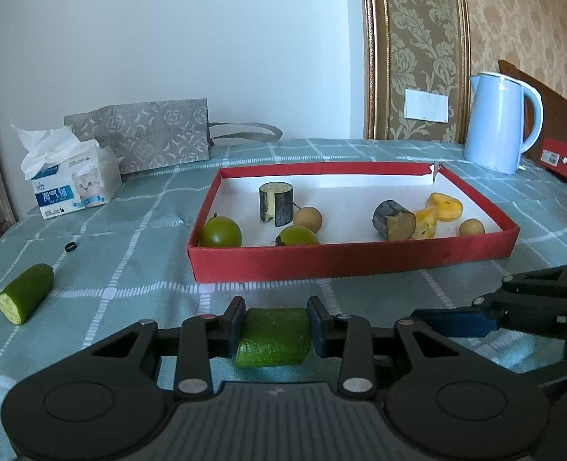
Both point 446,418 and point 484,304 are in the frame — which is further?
point 484,304

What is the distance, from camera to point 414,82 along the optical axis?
0.688m

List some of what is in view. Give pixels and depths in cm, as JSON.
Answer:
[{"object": "red cardboard tray", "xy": [353, 254], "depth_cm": 20.5}]

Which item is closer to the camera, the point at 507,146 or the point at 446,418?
the point at 446,418

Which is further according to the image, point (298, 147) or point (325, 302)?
point (298, 147)

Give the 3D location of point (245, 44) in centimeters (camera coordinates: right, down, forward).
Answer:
(-10.2, -52.2, 65.6)

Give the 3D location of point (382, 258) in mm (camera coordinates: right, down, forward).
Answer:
(77, 22, 210)

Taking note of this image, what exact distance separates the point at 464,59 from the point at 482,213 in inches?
29.92

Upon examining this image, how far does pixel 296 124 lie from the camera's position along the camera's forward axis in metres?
0.794

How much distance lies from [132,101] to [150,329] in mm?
811

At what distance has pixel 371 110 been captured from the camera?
0.703 metres

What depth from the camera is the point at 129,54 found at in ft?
1.962

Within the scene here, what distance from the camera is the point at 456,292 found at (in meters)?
0.195

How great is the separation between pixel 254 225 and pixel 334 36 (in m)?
0.714

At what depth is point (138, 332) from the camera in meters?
0.083

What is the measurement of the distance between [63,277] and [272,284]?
0.211 m

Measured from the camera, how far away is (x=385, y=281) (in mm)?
213

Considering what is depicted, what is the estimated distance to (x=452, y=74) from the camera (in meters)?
0.685
